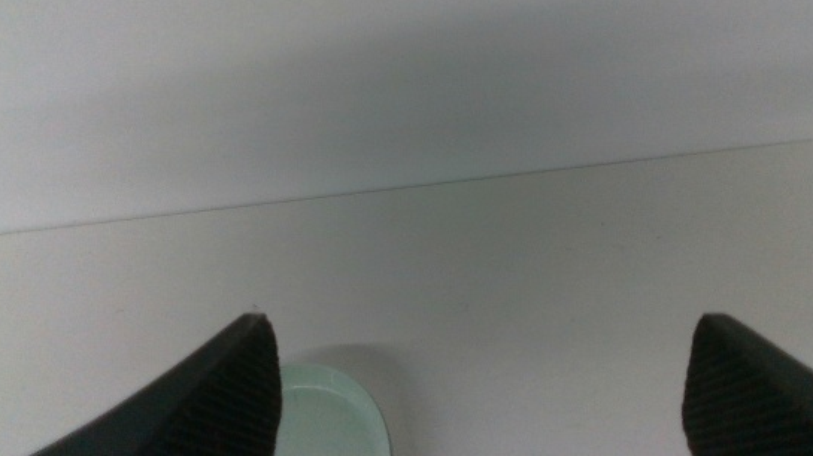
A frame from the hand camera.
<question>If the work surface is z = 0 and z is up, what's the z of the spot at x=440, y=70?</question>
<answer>Approx. 5.0in.</answer>
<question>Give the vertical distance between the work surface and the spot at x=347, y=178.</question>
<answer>Approx. 0.8in.</answer>
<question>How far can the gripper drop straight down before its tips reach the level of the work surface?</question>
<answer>Approx. 13.1in.</answer>
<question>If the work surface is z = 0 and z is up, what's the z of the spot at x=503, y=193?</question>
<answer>Approx. 0.0in.</answer>
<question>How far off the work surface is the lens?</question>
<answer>Approx. 17.2in.</answer>
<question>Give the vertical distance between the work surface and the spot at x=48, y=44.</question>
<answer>Approx. 8.8in.</answer>
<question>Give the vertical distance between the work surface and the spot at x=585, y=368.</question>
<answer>Approx. 0.0in.</answer>
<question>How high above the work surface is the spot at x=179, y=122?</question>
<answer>Approx. 4.7in.</answer>
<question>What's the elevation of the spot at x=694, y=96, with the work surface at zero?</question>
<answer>Approx. 2.3in.</answer>
